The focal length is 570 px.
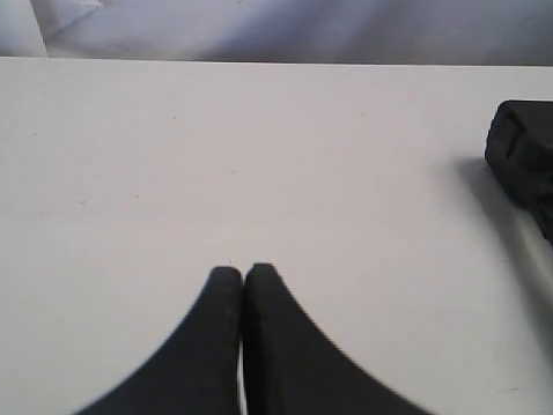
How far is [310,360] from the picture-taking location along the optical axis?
0.08 metres

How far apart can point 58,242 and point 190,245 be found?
96 millimetres

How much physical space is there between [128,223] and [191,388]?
37.0 centimetres

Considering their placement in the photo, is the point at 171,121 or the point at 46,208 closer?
the point at 46,208

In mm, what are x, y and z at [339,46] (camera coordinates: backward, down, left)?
(-828, -234, -92)

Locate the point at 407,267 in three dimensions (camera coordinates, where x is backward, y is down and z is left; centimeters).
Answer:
(-39.7, 4.0, -8.9)

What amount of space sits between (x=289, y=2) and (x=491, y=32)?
0.953ft

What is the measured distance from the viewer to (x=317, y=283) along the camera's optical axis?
0.38m

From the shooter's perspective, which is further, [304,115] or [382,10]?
[382,10]

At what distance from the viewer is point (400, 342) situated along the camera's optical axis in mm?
346

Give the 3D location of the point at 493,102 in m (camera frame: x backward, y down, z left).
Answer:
(-0.605, -0.110, -0.224)

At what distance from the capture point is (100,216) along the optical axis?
432 millimetres

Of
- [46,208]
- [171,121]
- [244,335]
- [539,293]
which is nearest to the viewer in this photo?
[244,335]

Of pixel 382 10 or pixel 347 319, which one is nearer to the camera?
pixel 347 319

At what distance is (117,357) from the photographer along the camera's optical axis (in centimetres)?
32.8

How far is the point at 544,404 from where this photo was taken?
318mm

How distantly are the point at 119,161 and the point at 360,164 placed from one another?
21.2 cm

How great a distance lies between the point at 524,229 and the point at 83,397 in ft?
1.06

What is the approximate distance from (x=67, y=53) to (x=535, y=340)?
75.0cm

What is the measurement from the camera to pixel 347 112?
580mm

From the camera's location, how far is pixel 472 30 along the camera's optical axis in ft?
2.70

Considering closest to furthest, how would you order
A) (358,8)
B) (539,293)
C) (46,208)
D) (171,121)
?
(539,293) < (46,208) < (171,121) < (358,8)

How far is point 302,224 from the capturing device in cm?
43.2
